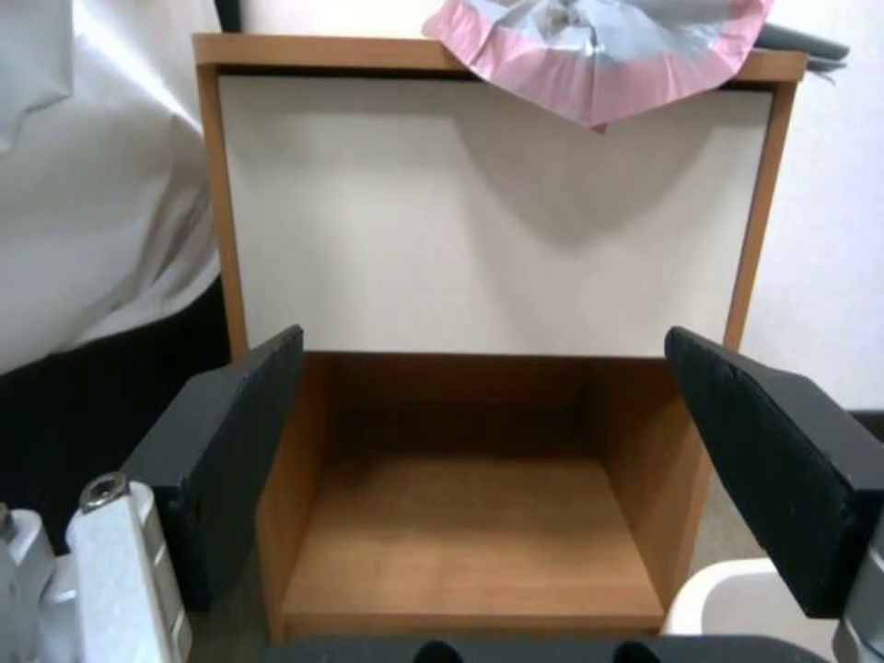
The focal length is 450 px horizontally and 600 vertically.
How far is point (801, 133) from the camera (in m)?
0.59
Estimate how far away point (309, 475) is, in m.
0.52
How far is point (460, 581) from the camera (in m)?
0.47
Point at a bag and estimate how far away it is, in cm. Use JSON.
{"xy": [599, 56], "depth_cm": 23.0}
